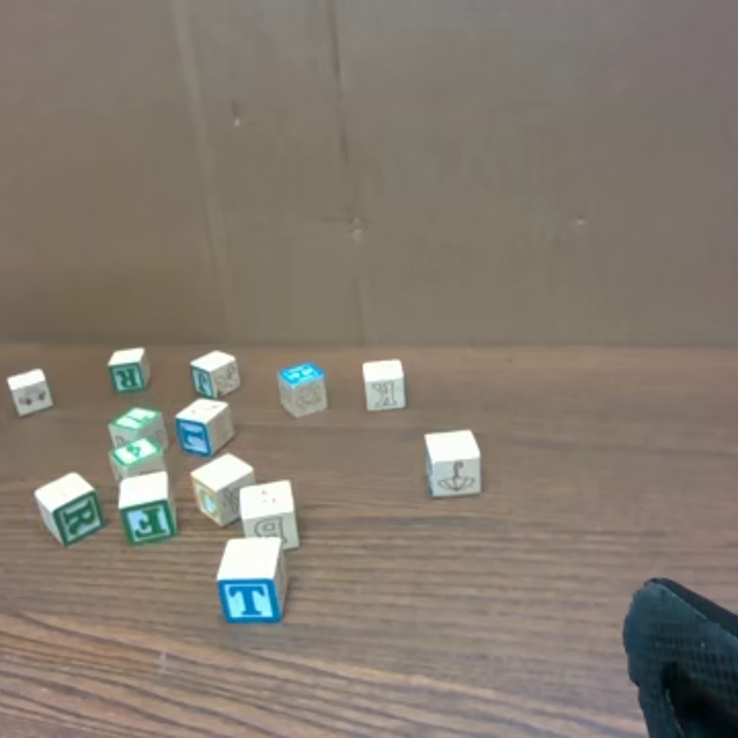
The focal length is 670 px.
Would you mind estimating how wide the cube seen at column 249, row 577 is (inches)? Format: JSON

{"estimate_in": 1.3}

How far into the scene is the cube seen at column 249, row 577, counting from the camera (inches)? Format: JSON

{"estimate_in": 13.0}

